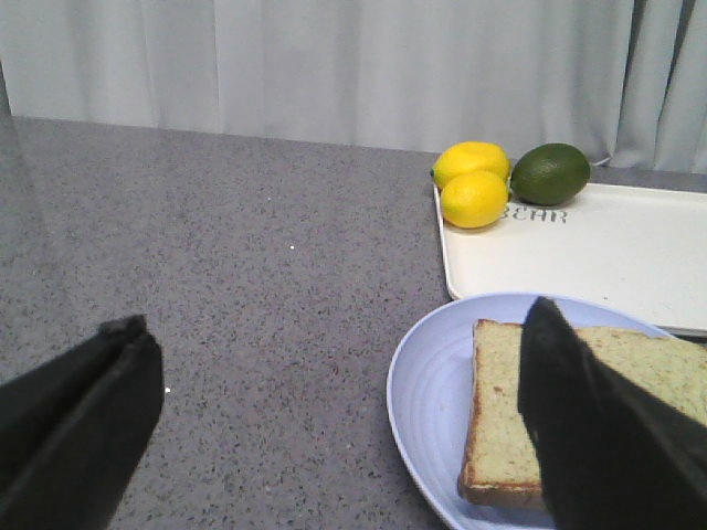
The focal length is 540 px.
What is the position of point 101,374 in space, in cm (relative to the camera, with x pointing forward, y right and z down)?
(8.0, -3.7, 2.0)

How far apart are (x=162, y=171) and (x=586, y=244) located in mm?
464

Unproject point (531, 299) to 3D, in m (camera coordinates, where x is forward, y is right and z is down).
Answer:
(0.408, 0.133, 0.044)

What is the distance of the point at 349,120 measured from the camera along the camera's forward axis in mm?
725

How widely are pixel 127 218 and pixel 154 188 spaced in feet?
0.226

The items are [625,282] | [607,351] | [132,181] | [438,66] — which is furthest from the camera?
[438,66]

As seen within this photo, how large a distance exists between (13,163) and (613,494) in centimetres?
69.2

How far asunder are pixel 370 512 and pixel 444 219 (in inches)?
12.60

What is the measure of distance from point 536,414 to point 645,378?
10.31 inches

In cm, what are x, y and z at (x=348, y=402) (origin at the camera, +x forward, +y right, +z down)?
(34.5, -0.4, 10.3)

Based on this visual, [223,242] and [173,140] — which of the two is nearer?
[223,242]

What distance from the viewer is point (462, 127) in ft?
2.376

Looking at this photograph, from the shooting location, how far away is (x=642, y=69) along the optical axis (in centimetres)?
66.1

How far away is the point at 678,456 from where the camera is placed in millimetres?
65

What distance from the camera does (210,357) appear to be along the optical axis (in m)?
0.373

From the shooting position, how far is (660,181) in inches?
27.67

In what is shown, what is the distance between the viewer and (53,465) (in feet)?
0.224

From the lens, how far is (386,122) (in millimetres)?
725

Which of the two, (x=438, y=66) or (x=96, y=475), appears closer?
(x=96, y=475)

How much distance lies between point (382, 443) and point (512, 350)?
106 mm

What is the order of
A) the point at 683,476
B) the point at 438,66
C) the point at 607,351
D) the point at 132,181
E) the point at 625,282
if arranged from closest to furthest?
the point at 683,476 → the point at 607,351 → the point at 625,282 → the point at 132,181 → the point at 438,66

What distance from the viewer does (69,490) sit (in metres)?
0.072

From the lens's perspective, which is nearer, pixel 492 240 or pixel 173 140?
pixel 492 240
